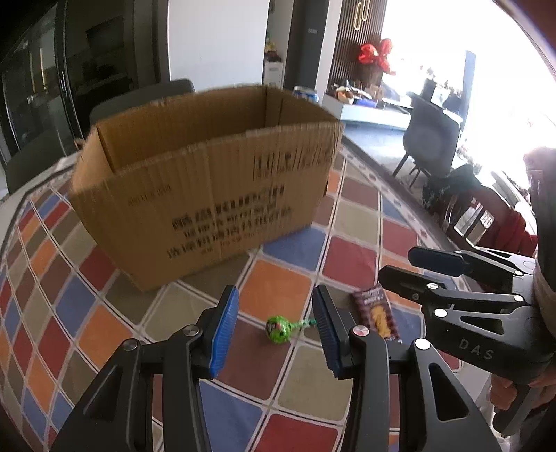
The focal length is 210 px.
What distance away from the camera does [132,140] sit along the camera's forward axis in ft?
0.64

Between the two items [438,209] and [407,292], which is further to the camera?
[438,209]

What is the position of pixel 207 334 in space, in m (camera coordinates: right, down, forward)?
(-0.027, 0.039, 0.077)

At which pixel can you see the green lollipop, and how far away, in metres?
(279, 329), 0.176 metres

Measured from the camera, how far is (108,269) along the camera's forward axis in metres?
0.21

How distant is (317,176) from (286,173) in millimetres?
42

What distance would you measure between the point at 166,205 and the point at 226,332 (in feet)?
0.33

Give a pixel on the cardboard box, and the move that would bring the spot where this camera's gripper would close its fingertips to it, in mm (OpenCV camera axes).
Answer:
(205, 194), offset (-51, -66, 20)

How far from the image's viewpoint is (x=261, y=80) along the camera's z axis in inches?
45.60

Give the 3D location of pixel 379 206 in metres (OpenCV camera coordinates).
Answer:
(0.177, -0.052, 0.329)

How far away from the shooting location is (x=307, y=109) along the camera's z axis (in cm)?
20.2

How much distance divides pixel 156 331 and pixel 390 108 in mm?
3176

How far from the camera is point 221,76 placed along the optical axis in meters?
1.03

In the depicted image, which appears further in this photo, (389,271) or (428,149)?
(428,149)

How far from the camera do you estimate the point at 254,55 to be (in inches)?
38.85

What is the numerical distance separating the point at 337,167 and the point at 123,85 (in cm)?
277.9

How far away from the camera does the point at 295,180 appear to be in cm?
19.2

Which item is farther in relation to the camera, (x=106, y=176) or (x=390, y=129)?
(x=390, y=129)

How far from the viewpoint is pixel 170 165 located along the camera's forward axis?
11.7 centimetres
